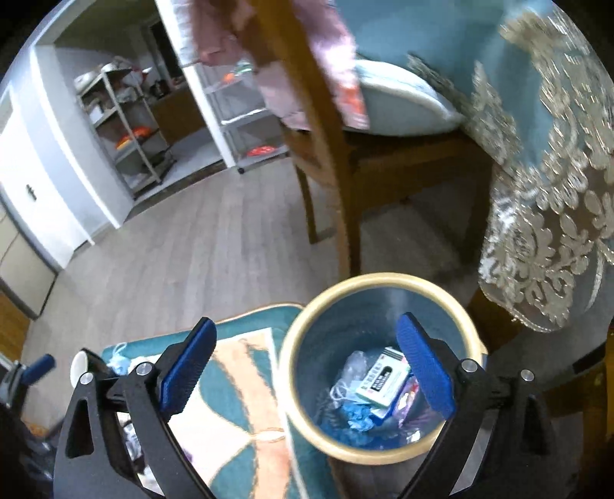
(1) Is the white medicine box at (381, 377) further away from the camera than the surface at (280, 409)?
a. Yes
b. No
Solution: a.
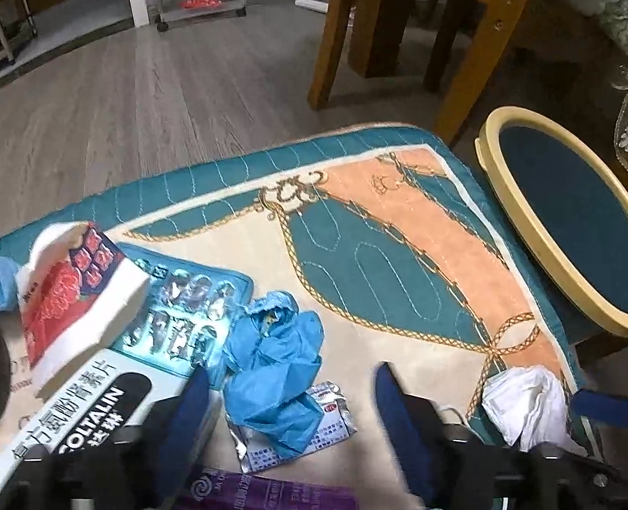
(2) Is the blister pack at (184, 315) further away from the camera than the surface at (231, 16)?
a. No
b. Yes
Solution: a.
